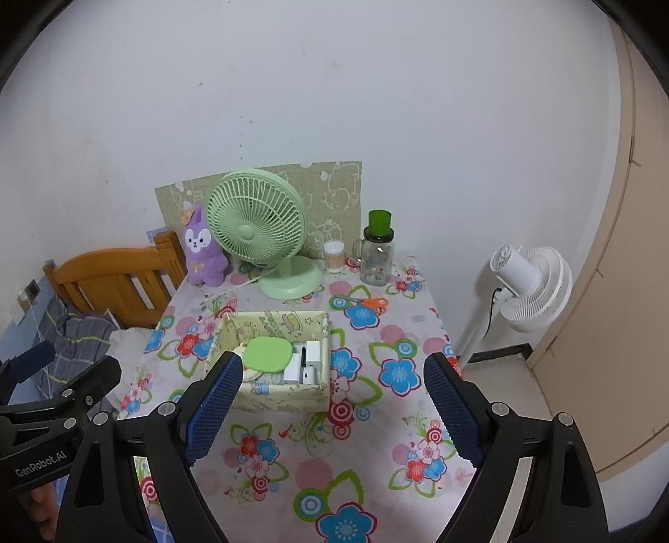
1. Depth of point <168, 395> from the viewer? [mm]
Roughly 415 mm from the viewpoint.
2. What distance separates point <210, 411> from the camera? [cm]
8 cm.
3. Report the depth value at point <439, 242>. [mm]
The depth is 748 mm.
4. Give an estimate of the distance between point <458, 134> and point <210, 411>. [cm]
That's roughly 74 cm.
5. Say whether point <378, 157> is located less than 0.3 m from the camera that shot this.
No.
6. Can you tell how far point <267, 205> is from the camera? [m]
Around 0.43 m.
